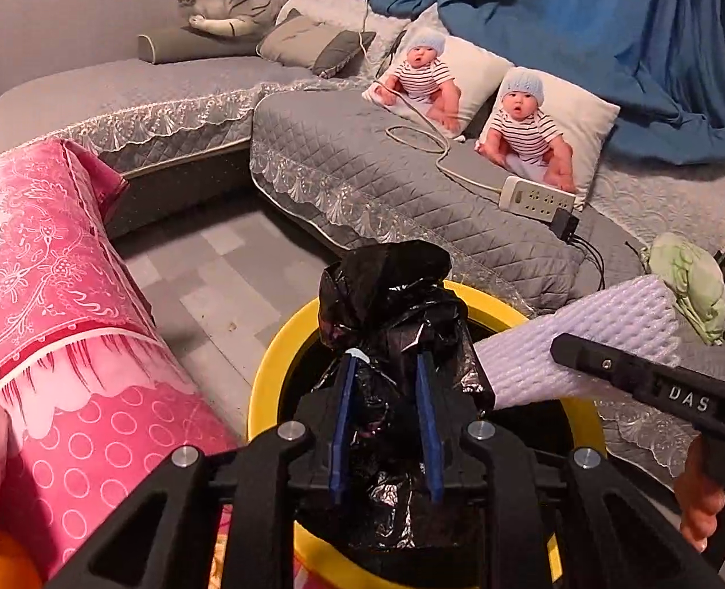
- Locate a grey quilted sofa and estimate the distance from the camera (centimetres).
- (390, 176), 74 cm
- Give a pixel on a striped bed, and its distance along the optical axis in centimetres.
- can't see any striped bed
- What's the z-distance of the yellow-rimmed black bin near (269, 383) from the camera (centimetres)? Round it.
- ~21 cm
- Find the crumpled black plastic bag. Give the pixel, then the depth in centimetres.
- (390, 297), 13 cm
